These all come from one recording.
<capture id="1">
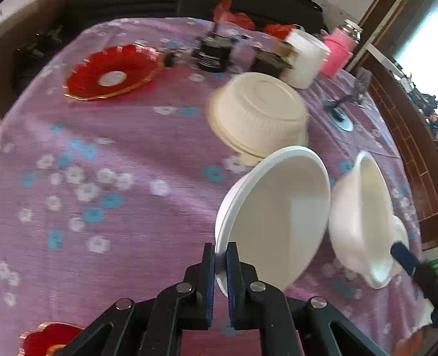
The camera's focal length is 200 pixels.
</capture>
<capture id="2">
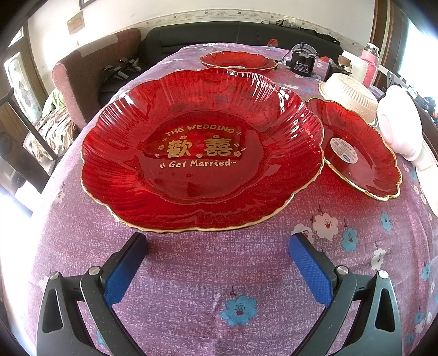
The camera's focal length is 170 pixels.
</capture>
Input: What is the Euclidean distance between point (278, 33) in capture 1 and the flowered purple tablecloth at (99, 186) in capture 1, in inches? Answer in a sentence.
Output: I'd say 42.3 inches.
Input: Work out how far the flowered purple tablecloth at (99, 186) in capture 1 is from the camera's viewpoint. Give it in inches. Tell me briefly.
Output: Depth: 7.1 inches.
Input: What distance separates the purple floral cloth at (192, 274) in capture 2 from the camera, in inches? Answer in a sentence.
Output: It's roughly 3.9 inches from the lens.
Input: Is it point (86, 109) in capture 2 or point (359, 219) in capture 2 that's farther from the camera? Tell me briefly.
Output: Farther: point (86, 109) in capture 2
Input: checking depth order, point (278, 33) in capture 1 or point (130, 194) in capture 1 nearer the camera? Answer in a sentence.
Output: Point (130, 194) in capture 1 is closer to the camera.
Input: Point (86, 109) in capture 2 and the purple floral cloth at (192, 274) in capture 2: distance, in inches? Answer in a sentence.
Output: They're about 52.1 inches apart.
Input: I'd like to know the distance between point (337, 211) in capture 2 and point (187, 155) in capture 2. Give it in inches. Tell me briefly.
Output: Approximately 5.8 inches.
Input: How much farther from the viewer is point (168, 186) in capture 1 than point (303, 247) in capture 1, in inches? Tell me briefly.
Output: Estimated 1.5 inches.
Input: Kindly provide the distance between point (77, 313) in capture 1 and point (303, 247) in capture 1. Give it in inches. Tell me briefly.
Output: Somewhere around 9.0 inches.
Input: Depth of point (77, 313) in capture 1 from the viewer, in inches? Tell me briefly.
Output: Depth: 4.6 inches.
